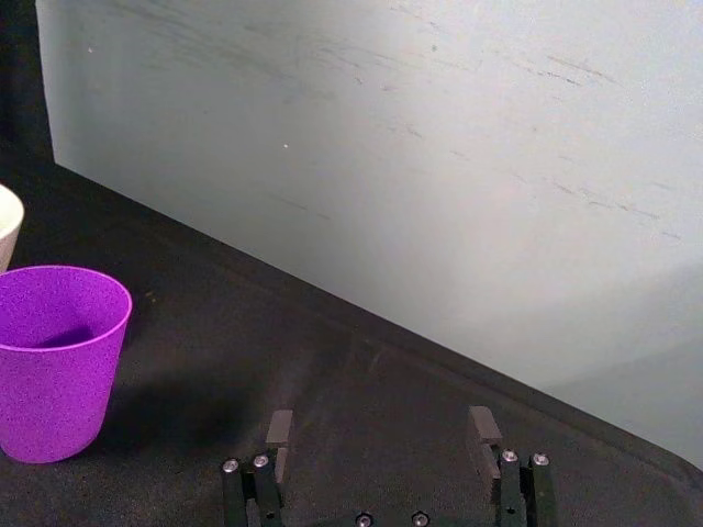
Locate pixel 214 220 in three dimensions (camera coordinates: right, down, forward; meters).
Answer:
(-0.258, -0.084, 0.820)

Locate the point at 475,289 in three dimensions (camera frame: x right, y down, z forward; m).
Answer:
(0.203, 0.041, 0.707)

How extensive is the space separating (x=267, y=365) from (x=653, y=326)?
0.602 m

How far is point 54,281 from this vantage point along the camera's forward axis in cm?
21.5

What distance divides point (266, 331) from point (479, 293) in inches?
17.50

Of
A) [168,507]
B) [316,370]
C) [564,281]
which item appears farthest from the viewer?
[564,281]

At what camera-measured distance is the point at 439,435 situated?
0.321m

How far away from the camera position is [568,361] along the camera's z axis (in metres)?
0.703

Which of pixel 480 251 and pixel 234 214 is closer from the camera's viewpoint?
pixel 480 251

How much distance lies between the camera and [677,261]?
600mm

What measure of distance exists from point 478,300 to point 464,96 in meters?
0.319

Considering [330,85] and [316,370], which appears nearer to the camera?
[316,370]

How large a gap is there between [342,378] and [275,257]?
0.493 metres

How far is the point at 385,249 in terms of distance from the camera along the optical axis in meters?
0.732

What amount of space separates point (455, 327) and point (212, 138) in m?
0.537

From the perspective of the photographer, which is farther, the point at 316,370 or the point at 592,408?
the point at 592,408

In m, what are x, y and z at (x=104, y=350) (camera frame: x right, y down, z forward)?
(-0.107, 0.038, 0.187)

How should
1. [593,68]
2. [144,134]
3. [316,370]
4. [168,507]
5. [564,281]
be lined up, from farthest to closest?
[144,134] → [564,281] → [593,68] → [316,370] → [168,507]

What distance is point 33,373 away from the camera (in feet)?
0.567

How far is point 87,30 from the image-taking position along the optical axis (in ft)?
2.515

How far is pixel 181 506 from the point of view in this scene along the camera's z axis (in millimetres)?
223

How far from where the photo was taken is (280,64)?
0.678 meters

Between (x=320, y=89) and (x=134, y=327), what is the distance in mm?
487
